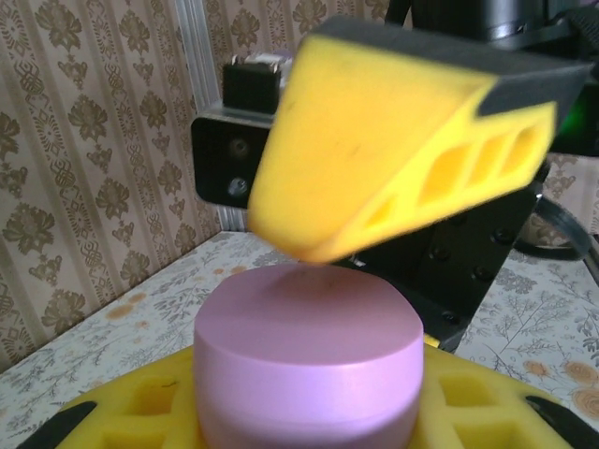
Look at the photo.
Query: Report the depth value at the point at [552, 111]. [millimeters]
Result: 70 mm
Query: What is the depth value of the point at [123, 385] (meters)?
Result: 0.067 m
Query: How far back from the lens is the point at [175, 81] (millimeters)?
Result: 749 mm
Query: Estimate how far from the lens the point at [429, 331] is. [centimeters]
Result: 12.4 cm
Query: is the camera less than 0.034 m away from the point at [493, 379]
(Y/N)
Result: N
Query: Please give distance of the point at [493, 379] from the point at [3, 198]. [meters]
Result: 0.599 m
